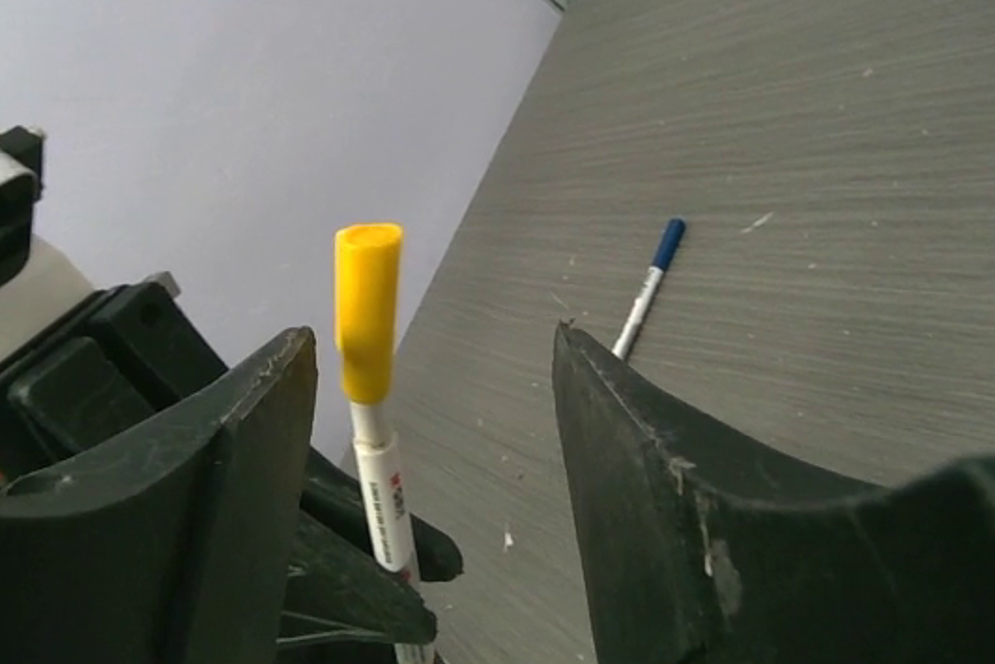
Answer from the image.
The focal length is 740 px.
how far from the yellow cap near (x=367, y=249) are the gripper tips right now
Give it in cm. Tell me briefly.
About 2.3cm straight-line.
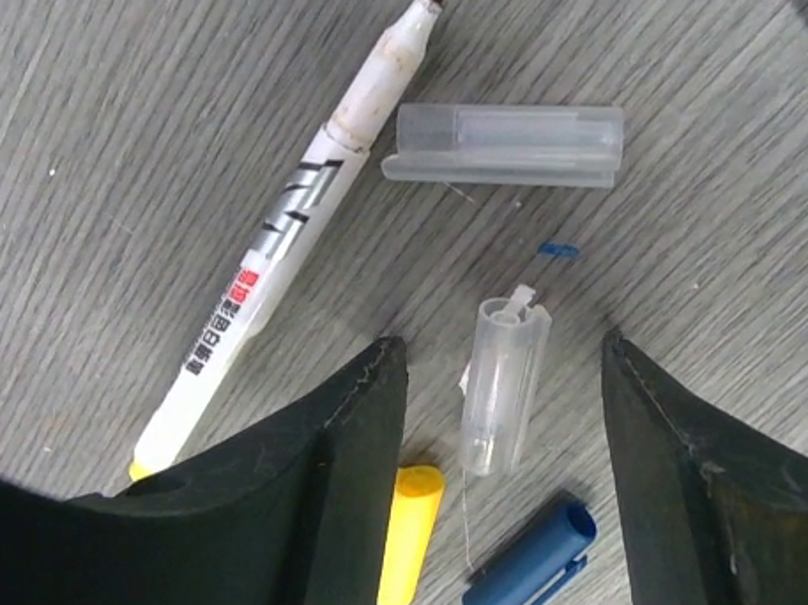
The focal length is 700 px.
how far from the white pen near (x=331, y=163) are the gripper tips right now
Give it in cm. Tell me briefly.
About 5.3cm straight-line.
